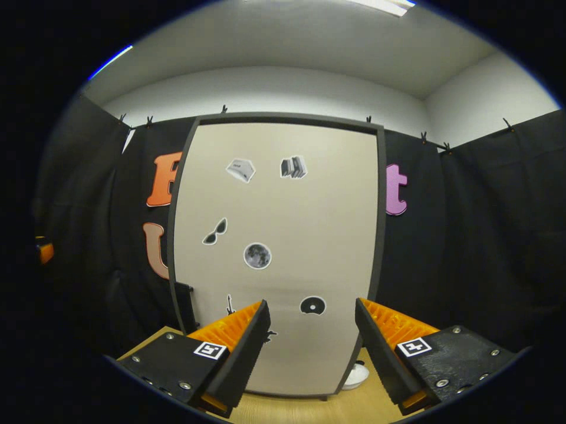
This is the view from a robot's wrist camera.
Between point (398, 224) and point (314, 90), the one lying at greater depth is point (314, 90).
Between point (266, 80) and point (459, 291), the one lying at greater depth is point (266, 80).
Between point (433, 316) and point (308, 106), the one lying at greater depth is point (308, 106).
